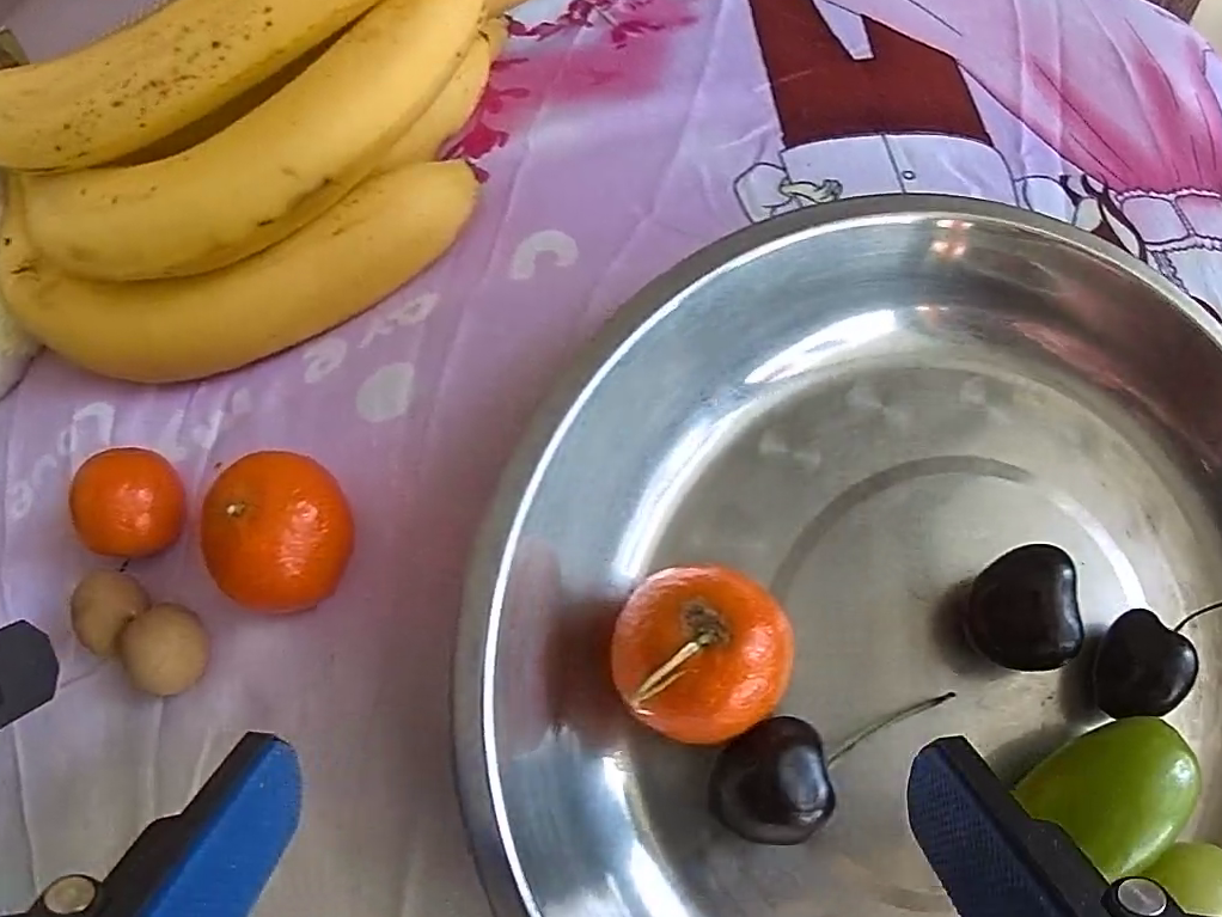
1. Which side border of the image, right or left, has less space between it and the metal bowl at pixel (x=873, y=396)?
right
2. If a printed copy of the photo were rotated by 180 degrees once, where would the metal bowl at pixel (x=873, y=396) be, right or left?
left
